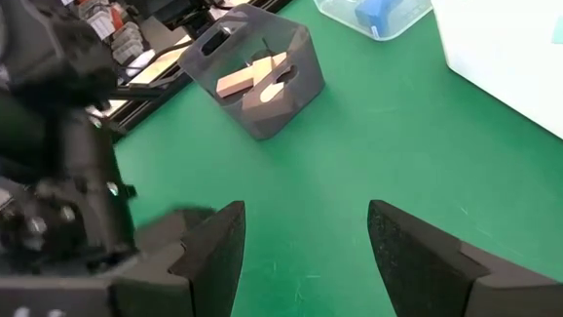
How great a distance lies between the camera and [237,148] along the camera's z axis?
17.18 inches

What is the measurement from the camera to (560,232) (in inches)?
9.02

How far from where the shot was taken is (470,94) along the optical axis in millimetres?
318

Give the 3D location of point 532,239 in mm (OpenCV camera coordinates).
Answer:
(185, 60, 234)

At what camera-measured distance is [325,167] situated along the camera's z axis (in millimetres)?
353

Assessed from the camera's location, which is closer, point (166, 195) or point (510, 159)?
point (510, 159)

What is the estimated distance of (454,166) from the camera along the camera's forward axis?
0.288 metres

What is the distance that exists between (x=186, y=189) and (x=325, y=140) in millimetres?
209

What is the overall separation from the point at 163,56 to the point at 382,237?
689 mm

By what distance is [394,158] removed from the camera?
1.048 ft

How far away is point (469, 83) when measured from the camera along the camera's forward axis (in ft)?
1.064

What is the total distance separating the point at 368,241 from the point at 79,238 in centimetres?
22.9

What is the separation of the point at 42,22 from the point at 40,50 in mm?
22

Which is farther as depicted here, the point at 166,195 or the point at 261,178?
the point at 166,195

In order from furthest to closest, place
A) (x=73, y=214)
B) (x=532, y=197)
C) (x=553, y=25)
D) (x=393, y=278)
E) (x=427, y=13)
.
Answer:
(x=427, y=13), (x=553, y=25), (x=532, y=197), (x=73, y=214), (x=393, y=278)

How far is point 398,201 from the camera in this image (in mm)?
295

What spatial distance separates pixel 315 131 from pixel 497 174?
191 millimetres

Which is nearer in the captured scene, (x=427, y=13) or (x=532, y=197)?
(x=532, y=197)

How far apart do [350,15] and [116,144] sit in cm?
48.4

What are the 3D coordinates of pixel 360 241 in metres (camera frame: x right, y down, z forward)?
(0.073, 0.076, 0.292)

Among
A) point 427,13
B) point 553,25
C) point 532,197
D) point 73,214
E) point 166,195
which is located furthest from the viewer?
point 166,195

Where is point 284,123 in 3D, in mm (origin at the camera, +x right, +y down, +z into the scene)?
(4, -46, 410)

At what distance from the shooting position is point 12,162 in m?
0.201
